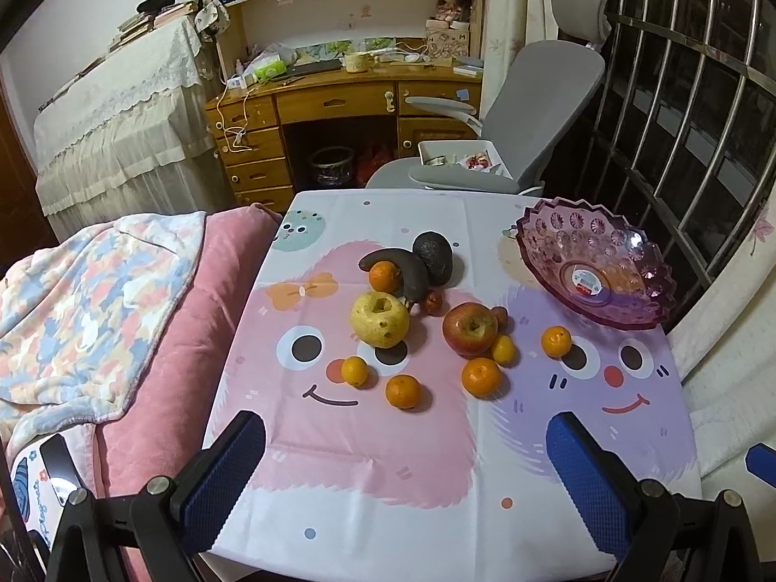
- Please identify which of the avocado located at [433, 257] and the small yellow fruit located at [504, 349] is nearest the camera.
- The small yellow fruit.
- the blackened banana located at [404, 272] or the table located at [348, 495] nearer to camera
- The table.
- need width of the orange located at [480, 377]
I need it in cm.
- About 4.8 cm.
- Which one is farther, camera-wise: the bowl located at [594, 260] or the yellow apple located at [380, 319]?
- The bowl.
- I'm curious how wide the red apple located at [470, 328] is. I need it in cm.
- About 6.9 cm.
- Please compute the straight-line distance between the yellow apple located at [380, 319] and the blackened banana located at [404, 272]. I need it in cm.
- About 9.5 cm.
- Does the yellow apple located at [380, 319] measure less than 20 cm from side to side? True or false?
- True.
